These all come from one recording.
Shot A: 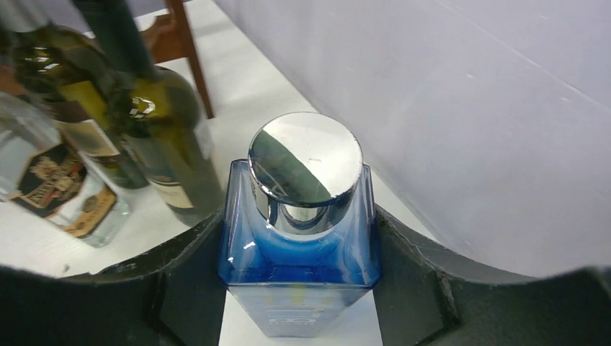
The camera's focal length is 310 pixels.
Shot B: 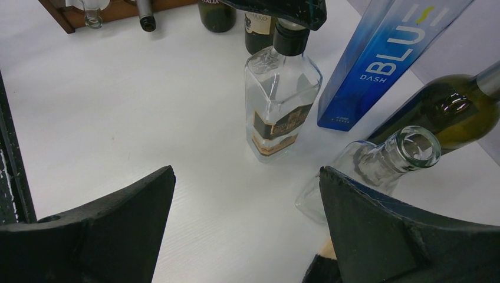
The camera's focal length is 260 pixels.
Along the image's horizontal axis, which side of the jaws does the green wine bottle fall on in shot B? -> right
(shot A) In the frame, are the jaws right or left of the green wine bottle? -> right
